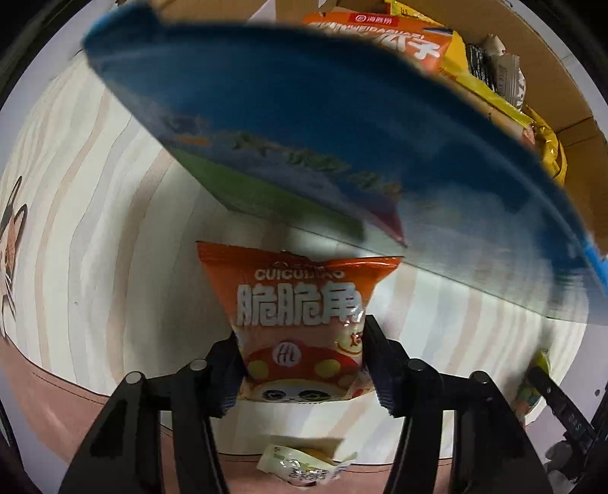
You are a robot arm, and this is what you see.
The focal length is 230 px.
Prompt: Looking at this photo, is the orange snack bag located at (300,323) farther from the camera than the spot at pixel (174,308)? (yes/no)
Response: No

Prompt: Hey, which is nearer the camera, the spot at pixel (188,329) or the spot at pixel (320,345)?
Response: The spot at pixel (320,345)

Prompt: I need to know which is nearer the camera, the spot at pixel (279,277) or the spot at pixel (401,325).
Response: The spot at pixel (279,277)

